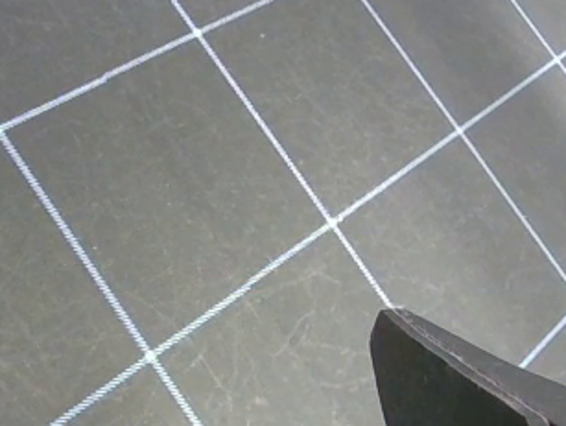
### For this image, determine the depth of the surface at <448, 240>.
37 cm

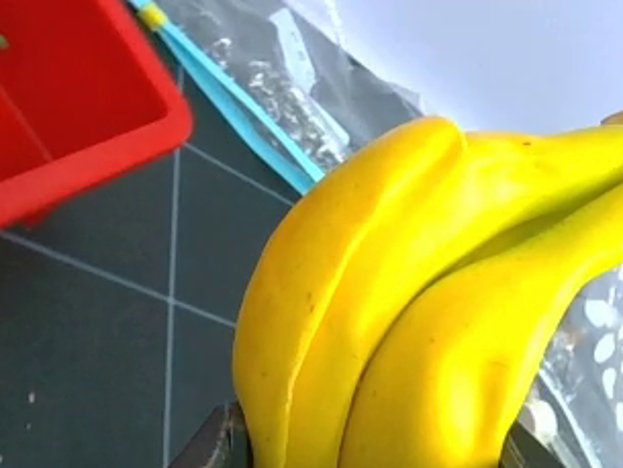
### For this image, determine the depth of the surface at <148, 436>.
38 cm

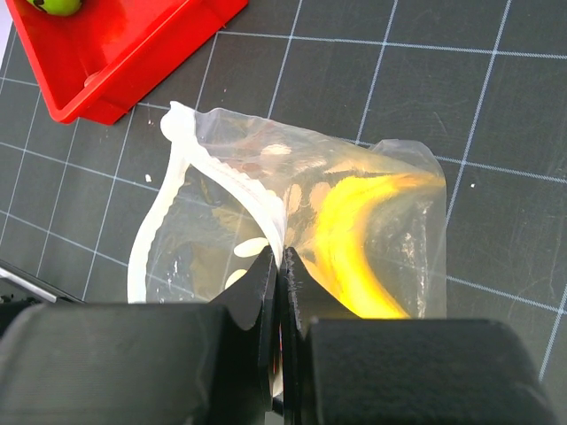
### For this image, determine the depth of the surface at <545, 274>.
30 cm

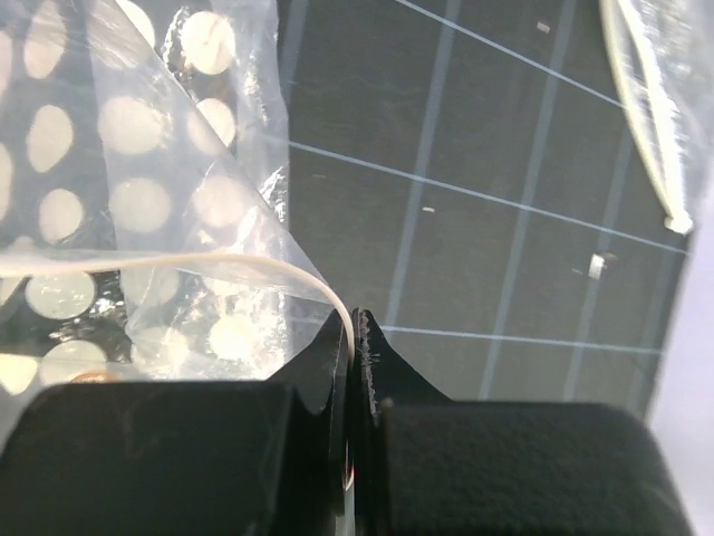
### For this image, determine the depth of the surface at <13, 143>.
21 cm

